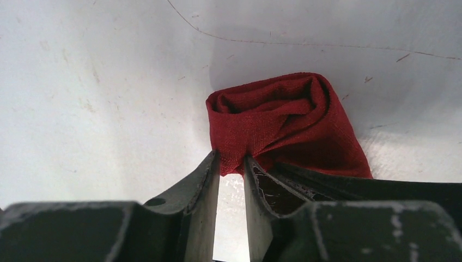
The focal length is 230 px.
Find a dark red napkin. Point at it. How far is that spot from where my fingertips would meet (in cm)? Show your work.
Where the fingertips would meet: at (229, 160), depth ≈ 14.9 cm
Dark red napkin: at (279, 122), depth ≈ 13.0 cm
Ahead = object depth - fingertip depth = 13.0 - 14.9 = -1.9 cm
Right of the fingertips ≈ 2.8 cm
Down from the fingertips ≈ -2.3 cm
Total distance = sqrt(ahead^2 + right^2 + down^2) = sqrt((-1.9)^2 + 2.8^2 + (-2.3)^2) = 4.1 cm
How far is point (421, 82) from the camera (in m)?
0.133
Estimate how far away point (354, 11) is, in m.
0.115
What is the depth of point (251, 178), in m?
0.105
